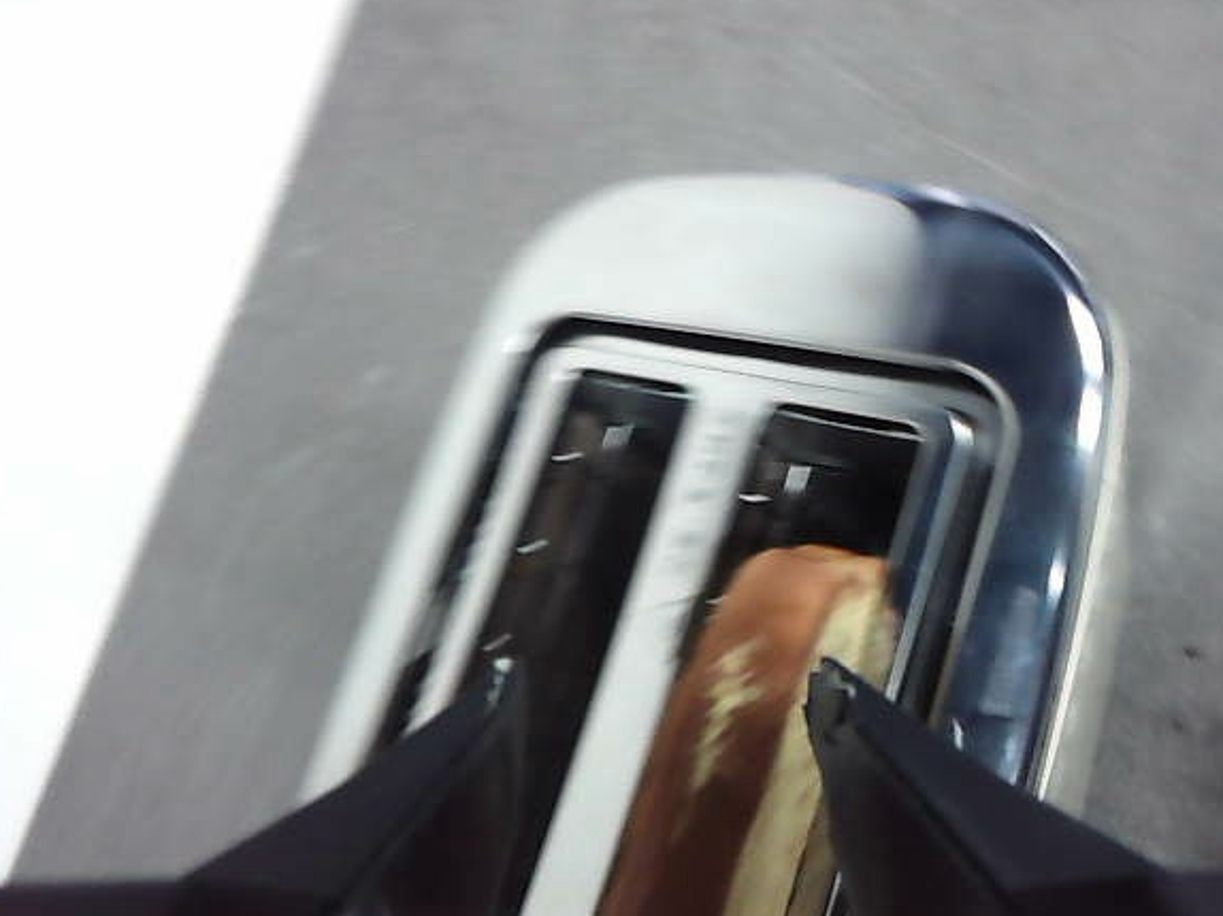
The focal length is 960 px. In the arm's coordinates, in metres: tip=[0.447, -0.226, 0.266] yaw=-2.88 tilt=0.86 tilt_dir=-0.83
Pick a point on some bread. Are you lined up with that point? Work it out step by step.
Bread: pixel (723, 816)
Spot straight below the gripper: (803, 737)
Gap right in the picture: about -0.017 m
Gap up in the picture: about -0.013 m
Picture right, in the arm's axes = (cos(yaw), sin(yaw)) = (cos(-2.88), sin(-2.88)) = (-0.966, -0.259)
Picture up, in the arm's axes = (-sin(yaw), cos(yaw)) = (0.259, -0.966)
Move = gap right * picture right + gap up * picture up = -0.017 * (-0.966, -0.259) + (-0.013) * (0.259, -0.966) = (0.013, 0.017) m
New position = tip + move = (0.447, -0.226) + (0.013, 0.017) = (0.460, -0.209) m
Length of the move = sqrt(0.013^2 + 0.017^2) = 0.021 m
Lined up (within 0.02 m)? 0.021 >= 0.02, so no
